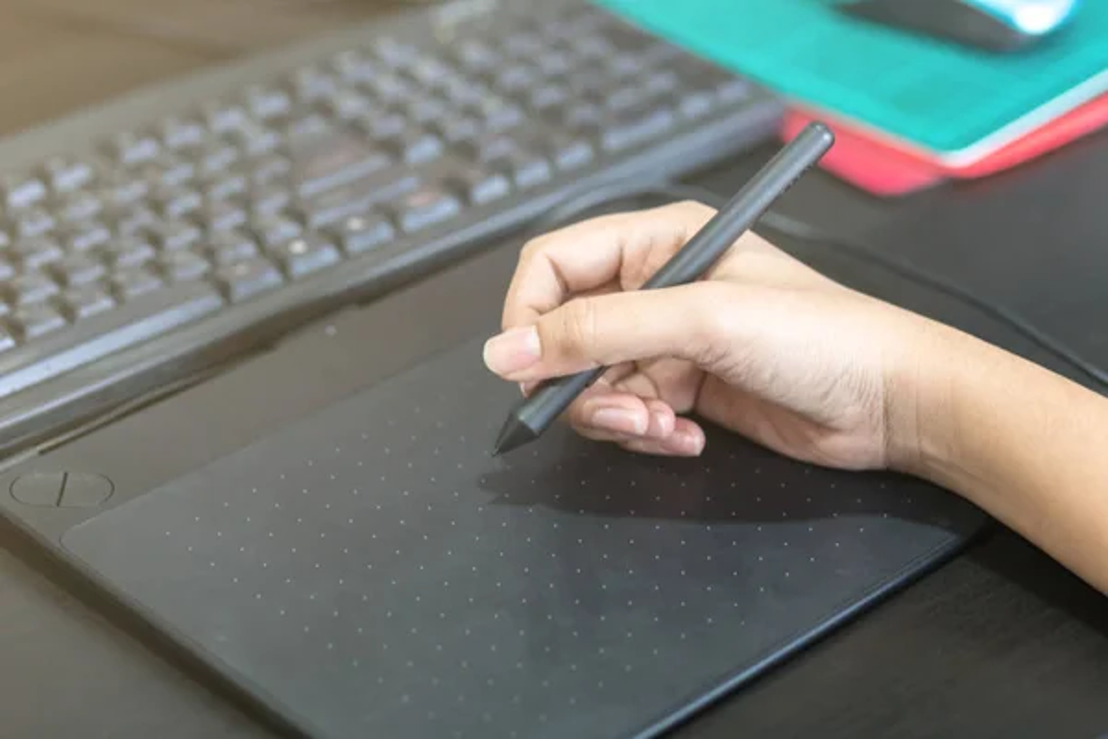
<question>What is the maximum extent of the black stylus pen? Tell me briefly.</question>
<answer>close to 5.1 inches</answer>
